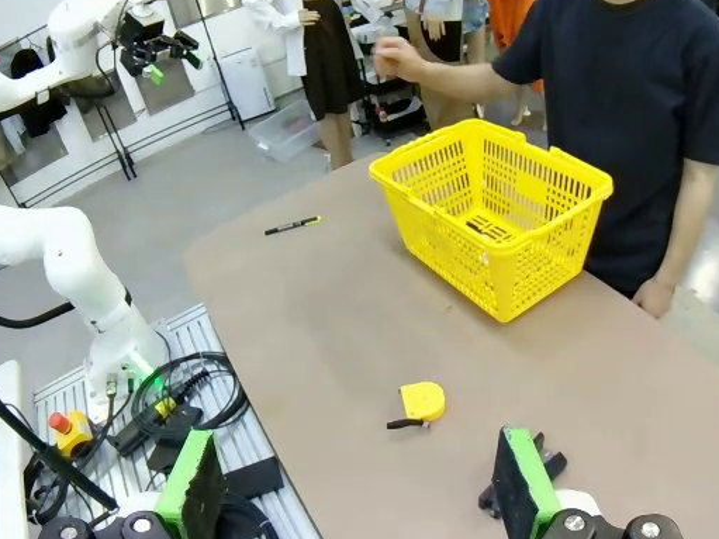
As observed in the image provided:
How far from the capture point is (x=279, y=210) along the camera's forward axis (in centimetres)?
129.9

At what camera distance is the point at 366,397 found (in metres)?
0.771

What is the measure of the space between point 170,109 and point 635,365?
4478 millimetres

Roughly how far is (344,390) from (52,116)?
4.130 m

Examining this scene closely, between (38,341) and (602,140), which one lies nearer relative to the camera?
(602,140)

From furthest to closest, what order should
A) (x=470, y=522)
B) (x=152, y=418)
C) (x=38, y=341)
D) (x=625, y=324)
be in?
(x=38, y=341) > (x=152, y=418) > (x=625, y=324) > (x=470, y=522)

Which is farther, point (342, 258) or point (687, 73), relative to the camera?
point (342, 258)

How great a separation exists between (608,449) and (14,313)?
3427 mm

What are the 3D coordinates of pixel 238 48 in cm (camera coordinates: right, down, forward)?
(-104.6, -194.3, 413.9)

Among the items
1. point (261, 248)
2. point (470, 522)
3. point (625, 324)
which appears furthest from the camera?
point (261, 248)

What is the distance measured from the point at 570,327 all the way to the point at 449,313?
0.205 m

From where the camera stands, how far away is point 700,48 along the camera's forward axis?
0.596m

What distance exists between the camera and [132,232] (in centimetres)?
336.6

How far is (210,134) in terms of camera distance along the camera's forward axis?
443.5 cm

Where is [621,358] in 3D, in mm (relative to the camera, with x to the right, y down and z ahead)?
(382, 126, 675)

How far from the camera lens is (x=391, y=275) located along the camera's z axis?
96.8 cm

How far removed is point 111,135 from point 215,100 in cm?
100.4

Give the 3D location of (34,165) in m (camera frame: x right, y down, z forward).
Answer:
(-2.889, -0.957, 3.890)

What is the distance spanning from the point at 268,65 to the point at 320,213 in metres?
3.609

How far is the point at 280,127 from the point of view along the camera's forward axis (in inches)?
157.14

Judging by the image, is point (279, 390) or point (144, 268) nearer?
point (279, 390)

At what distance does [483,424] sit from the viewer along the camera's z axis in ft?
2.206

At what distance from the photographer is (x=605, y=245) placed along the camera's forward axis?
0.909 metres
